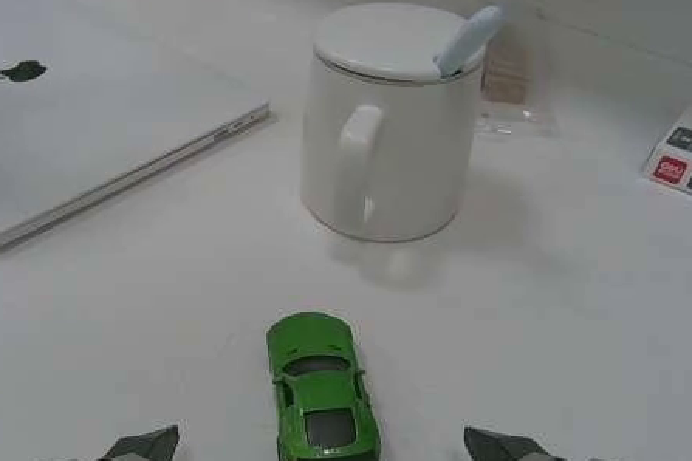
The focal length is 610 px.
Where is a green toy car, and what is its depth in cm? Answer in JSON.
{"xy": [322, 416], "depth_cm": 22.5}
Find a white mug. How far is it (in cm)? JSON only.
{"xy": [389, 124], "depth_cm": 27.6}
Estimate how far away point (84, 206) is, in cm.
34.5
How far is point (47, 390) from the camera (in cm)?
25.9
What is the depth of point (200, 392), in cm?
26.0
